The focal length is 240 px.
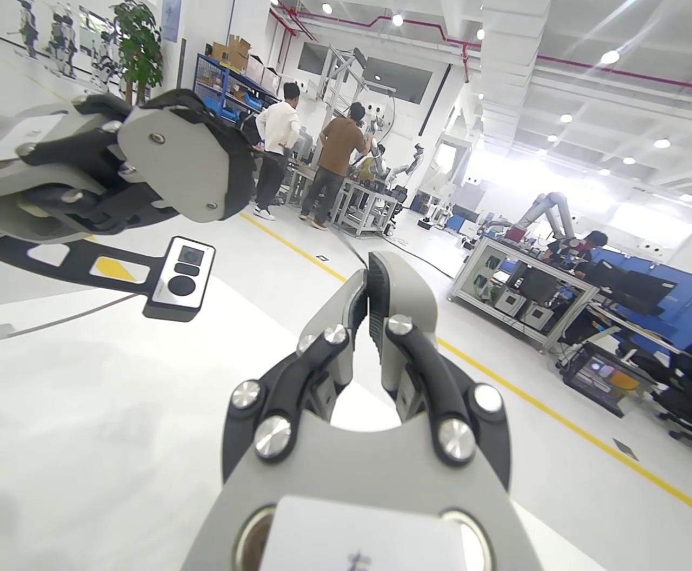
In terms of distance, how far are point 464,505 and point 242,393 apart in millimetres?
59

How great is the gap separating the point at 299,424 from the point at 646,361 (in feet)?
12.06

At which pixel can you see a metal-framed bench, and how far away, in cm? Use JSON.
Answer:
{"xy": [519, 292], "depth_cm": 287.5}

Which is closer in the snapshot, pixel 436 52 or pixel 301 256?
pixel 301 256

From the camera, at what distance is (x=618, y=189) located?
4958mm

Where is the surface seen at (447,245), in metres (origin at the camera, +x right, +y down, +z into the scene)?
(1.940, -0.527, 5.762)

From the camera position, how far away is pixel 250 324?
1.680ft

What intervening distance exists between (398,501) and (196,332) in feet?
1.66

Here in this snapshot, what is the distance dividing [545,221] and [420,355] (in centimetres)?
414.4

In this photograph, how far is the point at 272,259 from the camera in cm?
222.2

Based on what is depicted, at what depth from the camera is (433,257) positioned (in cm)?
469.1

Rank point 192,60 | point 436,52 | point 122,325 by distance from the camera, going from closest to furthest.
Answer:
1. point 122,325
2. point 192,60
3. point 436,52

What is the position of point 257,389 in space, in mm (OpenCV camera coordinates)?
(-31, 34, 68)

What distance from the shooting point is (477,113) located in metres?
5.63

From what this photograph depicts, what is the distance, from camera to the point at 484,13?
10.480 ft

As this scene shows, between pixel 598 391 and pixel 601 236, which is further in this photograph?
pixel 601 236

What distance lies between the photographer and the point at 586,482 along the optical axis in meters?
1.32

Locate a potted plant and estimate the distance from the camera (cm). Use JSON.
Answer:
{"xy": [138, 44], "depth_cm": 349.4}

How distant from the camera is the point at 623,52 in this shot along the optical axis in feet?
10.90
